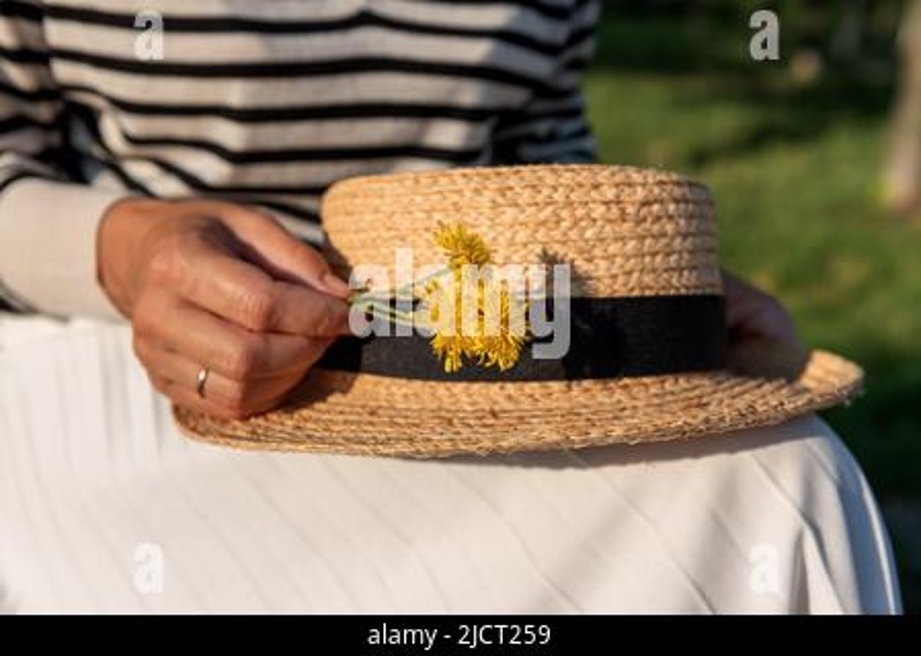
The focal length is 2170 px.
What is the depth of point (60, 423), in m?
0.96
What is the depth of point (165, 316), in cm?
91.0
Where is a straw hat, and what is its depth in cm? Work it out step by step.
Pixel: (612, 314)
Endpoints: (175, 413), (852, 363)
Apparent span = √((852 − 175)² + (413 − 363)²) = 679 px
Real span ≈ 29.0 cm
Distance = focal length × real span ÷ apparent span = 2170 × 29.0 ÷ 679 = 92.7 cm
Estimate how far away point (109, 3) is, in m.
1.00
